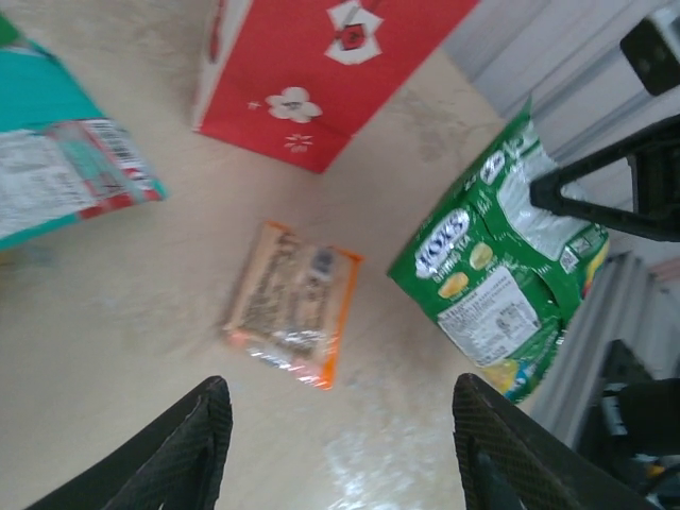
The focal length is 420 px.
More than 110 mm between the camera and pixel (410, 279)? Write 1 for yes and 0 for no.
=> 1
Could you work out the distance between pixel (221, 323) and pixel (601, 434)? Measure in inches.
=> 14.2 in
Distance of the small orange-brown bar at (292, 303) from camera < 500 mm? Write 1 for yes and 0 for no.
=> 1
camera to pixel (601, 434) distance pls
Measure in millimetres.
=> 378 mm
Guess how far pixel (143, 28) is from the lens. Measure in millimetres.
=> 328 mm
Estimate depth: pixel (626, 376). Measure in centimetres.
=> 43.5 cm
